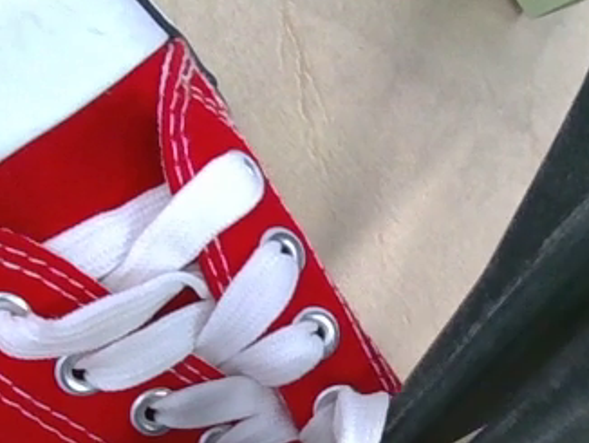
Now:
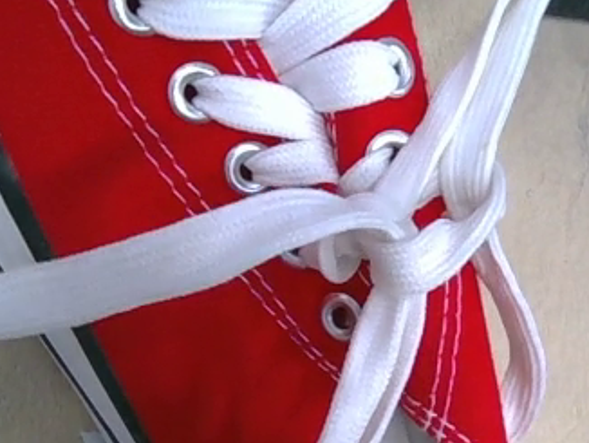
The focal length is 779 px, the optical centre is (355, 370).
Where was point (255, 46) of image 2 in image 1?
[191, 357]
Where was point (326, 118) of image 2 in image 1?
[273, 390]
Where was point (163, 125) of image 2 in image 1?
out of view
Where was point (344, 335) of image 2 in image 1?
out of view
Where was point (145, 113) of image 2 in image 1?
out of view
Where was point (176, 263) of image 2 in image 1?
out of view
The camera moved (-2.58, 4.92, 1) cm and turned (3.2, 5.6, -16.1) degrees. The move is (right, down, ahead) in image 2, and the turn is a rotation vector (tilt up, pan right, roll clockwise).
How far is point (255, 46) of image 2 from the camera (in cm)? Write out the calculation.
Same point in image 1: (191, 357)
Lens distortion: small
Corrected for the turn = (191, 357) rotated by (-3.2, -5.6, 16.1) degrees = (115, 343)
Disparity in y = 343 - 46 = 297 px
Pixels from centre = 343 - 370 = -27 px
Depth = (focal length * move down - pixels from centre * move ahead) / disparity = (779 * 4.92 - (-27) * 1) / 297 = (3832.68 - (-27)) / 297 = 3859.68 / 297 = 13.0 cm
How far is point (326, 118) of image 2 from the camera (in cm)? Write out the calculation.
Same point in image 1: (273, 390)
Lens distortion: small
Corrected for the turn = (273, 390) rotated by (-3.2, -5.6, 16.1) degrees = (187, 399)
Disparity in y = 399 - 118 = 281 px
Pixels from centre = 399 - 370 = 29 px
Depth = (focal length * move down - pixels from centre * move ahead) / disparity = (779 * 4.92 - 29 * 1) / 281 = (3832.68 - 29) / 281 = 3803.68 / 281 = 13.5 cm
